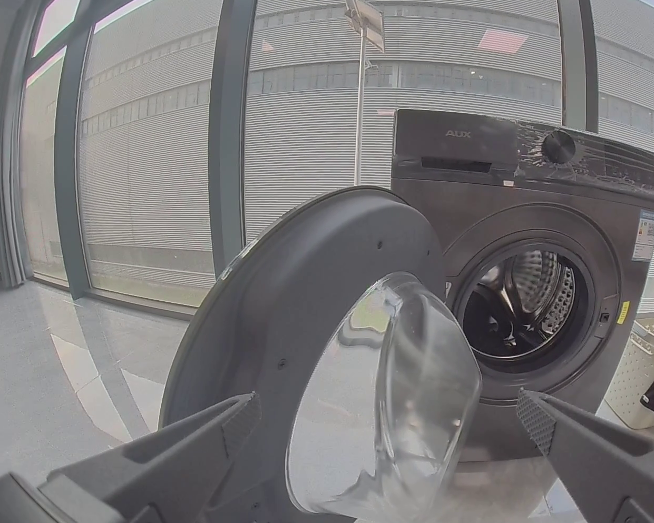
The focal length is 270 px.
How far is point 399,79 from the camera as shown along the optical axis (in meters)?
0.956

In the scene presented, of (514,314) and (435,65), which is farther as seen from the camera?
(435,65)

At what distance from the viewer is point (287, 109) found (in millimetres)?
1120

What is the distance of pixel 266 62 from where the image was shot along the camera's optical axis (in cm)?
109.6

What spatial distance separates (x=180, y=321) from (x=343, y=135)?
4.377ft

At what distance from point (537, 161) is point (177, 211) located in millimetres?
1454

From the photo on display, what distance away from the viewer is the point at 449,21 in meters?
0.833

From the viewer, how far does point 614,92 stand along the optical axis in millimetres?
642

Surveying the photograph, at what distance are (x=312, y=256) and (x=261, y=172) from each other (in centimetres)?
115.1

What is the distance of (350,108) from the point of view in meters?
1.045

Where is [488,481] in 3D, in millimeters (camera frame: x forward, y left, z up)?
(512, -391, -585)

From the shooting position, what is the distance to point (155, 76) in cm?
116.3

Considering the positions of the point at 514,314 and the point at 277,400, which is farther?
the point at 514,314

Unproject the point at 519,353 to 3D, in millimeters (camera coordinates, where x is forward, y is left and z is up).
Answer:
(553, -469, -236)

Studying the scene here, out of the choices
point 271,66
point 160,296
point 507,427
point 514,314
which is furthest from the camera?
point 160,296

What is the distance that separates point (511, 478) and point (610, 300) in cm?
53.2

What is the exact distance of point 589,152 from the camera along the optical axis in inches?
13.07

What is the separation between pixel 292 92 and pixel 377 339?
1190 millimetres

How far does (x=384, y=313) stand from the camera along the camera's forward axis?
254 mm

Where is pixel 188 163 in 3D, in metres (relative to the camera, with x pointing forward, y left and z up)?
(1.215, 0.664, 0.453)

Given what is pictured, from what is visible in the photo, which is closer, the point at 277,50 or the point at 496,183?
the point at 496,183

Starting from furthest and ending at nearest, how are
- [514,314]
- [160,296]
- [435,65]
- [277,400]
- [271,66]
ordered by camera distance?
[160,296], [271,66], [435,65], [514,314], [277,400]

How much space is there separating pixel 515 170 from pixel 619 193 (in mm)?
238
